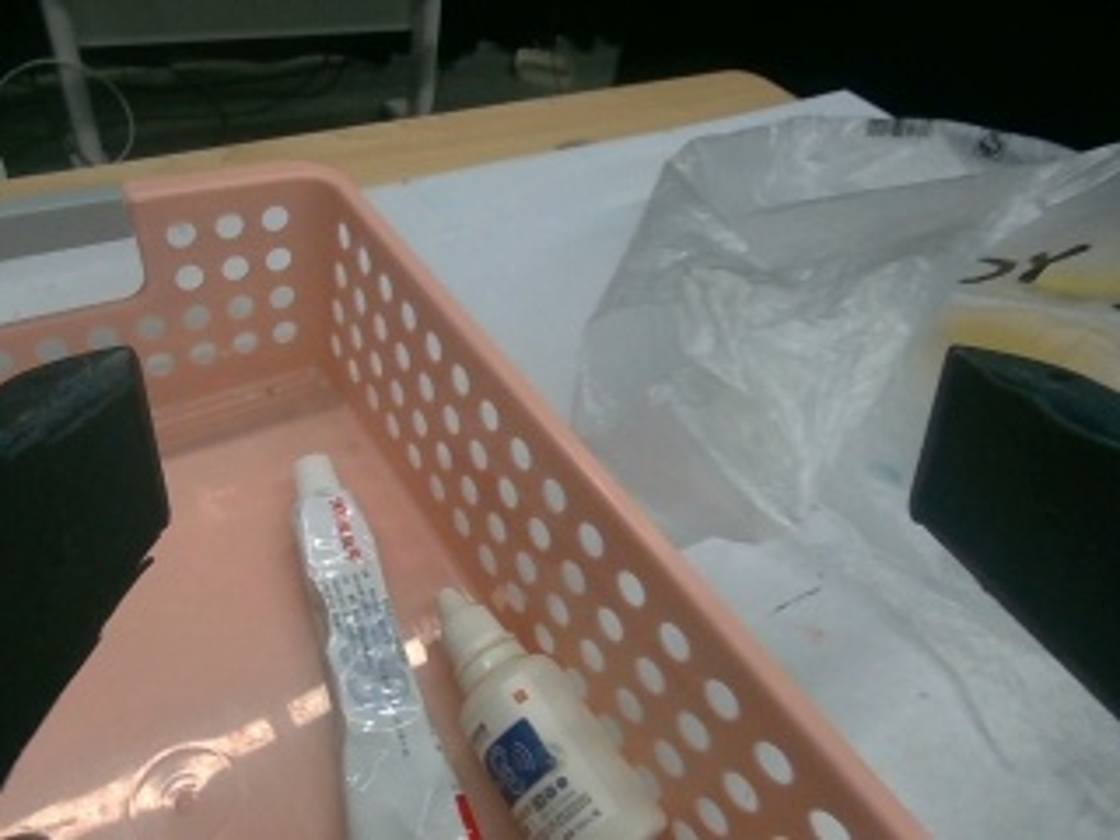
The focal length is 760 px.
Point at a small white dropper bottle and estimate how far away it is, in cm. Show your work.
Location: (575, 792)
Edge pixels: (485, 761), (575, 694)
Apparent size = √((575 − 485)² + (761 − 694)²) = 112 px
Physical size ≈ 2.7 cm
Distance = focal length × physical size ÷ apparent size = 760 × 2.7 ÷ 112 = 18.3 cm
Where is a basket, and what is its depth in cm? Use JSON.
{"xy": [313, 348], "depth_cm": 28.9}
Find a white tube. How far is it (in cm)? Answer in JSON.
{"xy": [404, 796], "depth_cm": 18.7}
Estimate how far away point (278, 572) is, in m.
0.237
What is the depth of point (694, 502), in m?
0.284
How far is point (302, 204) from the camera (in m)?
0.249
